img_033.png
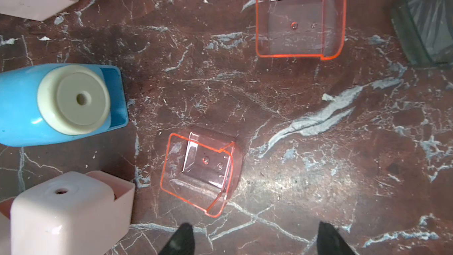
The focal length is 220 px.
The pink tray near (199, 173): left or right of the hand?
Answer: left
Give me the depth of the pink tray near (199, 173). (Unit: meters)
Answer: 0.221 m
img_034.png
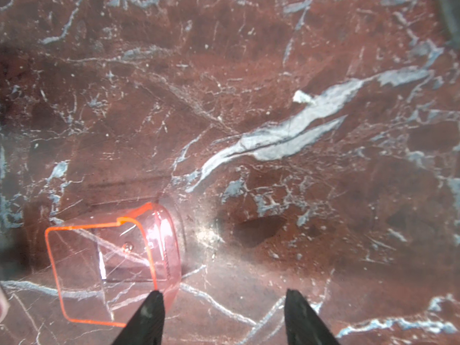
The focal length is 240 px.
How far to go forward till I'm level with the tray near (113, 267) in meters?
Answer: 0.048 m
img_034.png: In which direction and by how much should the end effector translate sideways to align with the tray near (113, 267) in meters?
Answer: 0.072 m left
